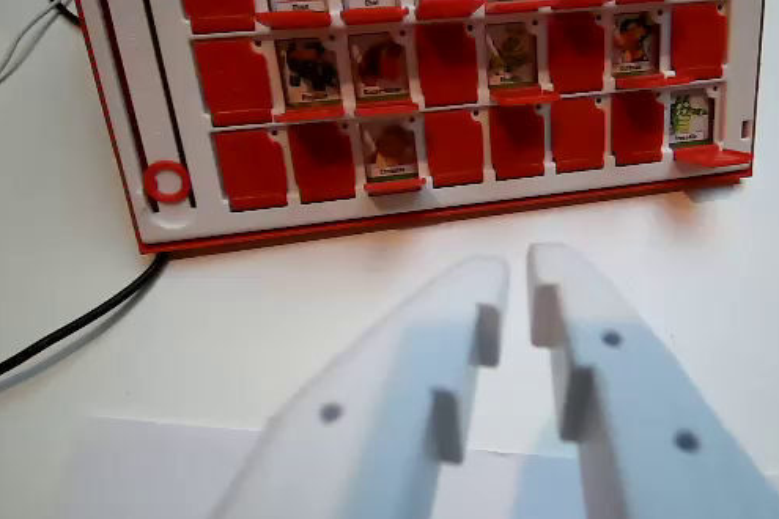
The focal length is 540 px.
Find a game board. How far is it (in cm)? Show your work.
Pixel: (431, 54)
Opposite edges: (90, 50), (759, 50)
Span in pixels = 759 - 90 = 669 px
Actual span: about 30.7 cm
Depth = focal length * actual span / span in pixels = 540 * 30.7 / 669 = 24.8 cm
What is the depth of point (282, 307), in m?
0.251
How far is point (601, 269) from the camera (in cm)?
26.9
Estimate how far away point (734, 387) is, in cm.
23.9
